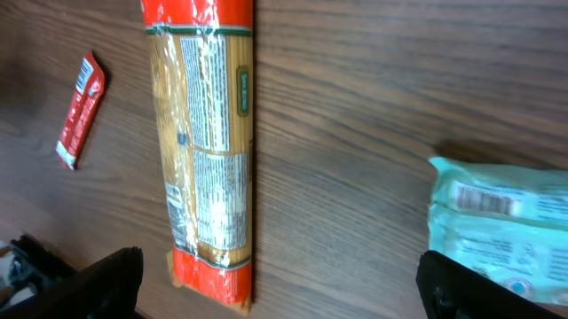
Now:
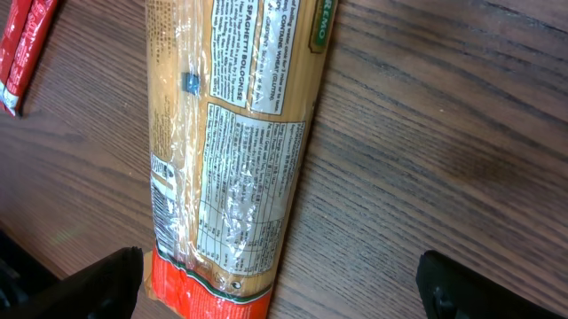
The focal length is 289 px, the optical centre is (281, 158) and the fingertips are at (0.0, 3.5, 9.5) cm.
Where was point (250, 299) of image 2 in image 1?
[235, 266]
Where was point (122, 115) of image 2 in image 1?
[144, 161]
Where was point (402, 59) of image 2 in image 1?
[292, 112]
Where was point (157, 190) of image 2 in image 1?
[171, 205]
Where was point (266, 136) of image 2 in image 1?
[224, 163]
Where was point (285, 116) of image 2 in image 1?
[232, 151]
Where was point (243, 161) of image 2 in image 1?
[214, 179]
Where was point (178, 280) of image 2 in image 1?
[190, 263]
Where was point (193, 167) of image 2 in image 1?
[189, 186]
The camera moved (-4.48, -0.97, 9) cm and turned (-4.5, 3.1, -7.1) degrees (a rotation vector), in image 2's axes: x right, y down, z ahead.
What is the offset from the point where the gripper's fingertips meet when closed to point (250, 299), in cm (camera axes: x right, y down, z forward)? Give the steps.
In image 1: (235, 266)
Lens distortion: small
With the camera's turn undone = (235, 266) rotated by (4.5, -3.1, 7.1) degrees = (209, 235)
Disparity in y = 235 - 299 = -64 px
Pixels from centre = 235 - 158 = 77 px
Depth = (focal length * move down - pixels from centre * move ahead) / disparity = (289 * (-0.97) - 77 * 9) / (-64) = (-280.33 - 693) / (-64) = -973.33 / (-64) = 15.2 cm
Right of the camera = (x - centre x) * depth / focal length = (250 - 281) * 15.2 / 289 = -1.6 cm
Down from the camera = (y - centre y) * depth / focal length = (299 - 158) * 15.2 / 289 = 7.4 cm
Offset = (right, down, depth) - fingertips = (-1.6, 7.4, 15.2) - (0.0, 3.5, 9.5) = (-1.6, 3.9, 5.7) cm
Between the fingers? no
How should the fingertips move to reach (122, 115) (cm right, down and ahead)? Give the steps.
In image 1: (144, 161)
Lens distortion: small
With the camera's turn undone = (144, 161) rotated by (4.5, -3.1, 7.1) degrees = (126, 120)
Disparity in y = 120 - 115 = 5 px, too small to triangulate
Depth ≈ 18.9 cm
Right of the camera = (x - centre x) * depth / focal length = (122 - 281) * 18.9 / 289 = -10.4 cm
Down from the camera = (y - centre y) * depth / focal length = (115 - 158) * 18.9 / 289 = -2.8 cm
Offset = (right, down, depth) - fingertips = (-10.4, -2.8, 18.9) - (0.0, 3.5, 9.5) = (-10.4, -6.3, 9.4) cm
Between the fingers? no
